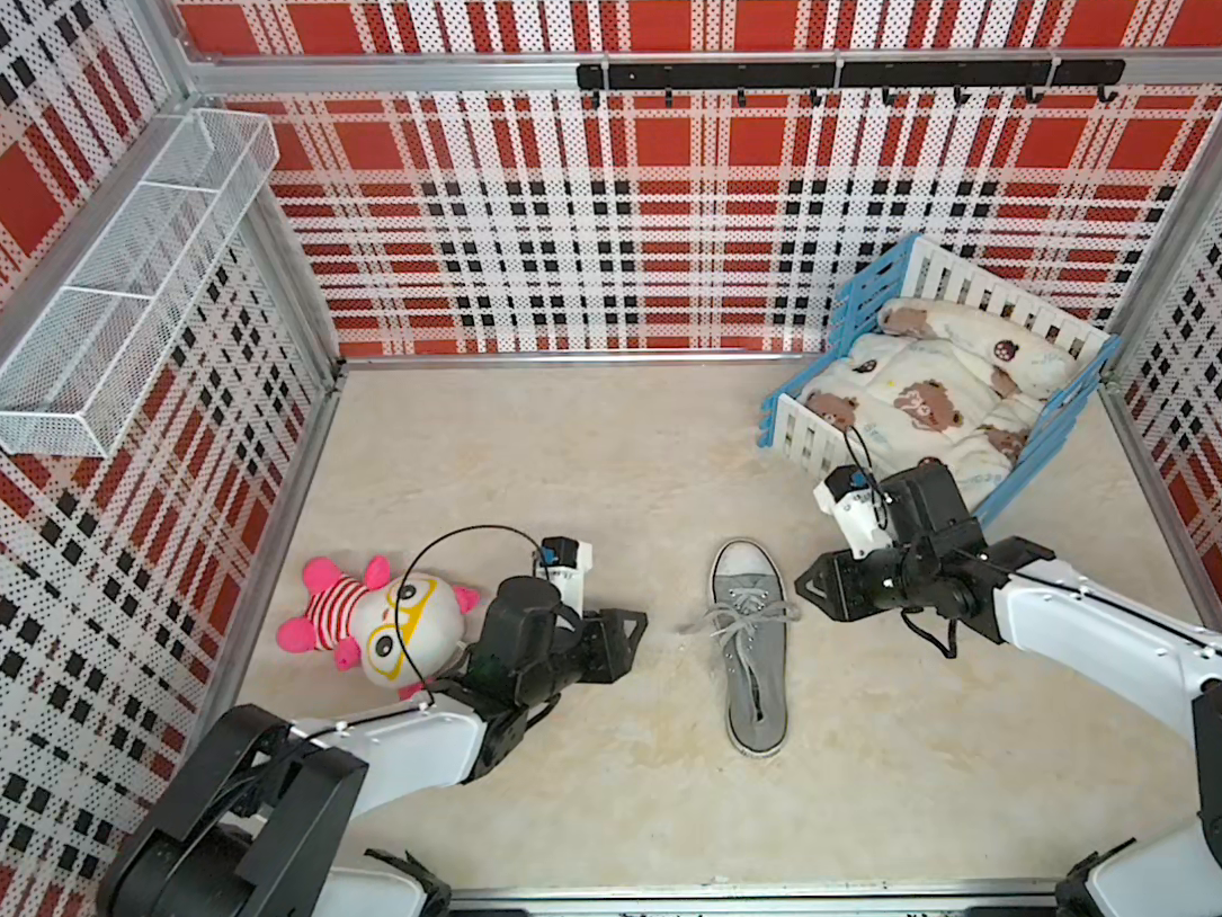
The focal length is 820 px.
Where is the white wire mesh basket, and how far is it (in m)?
(71, 385), 0.698 m
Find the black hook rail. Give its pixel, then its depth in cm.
(667, 74), 89.3 cm
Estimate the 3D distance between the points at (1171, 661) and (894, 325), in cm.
70.0
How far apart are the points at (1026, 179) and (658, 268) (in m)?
0.50
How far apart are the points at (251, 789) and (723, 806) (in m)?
0.48
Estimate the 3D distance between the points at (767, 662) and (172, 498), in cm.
68.0
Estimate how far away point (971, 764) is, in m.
0.86
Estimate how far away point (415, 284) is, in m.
1.21
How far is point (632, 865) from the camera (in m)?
0.80
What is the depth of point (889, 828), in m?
0.82
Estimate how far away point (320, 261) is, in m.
1.18
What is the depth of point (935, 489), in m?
0.71
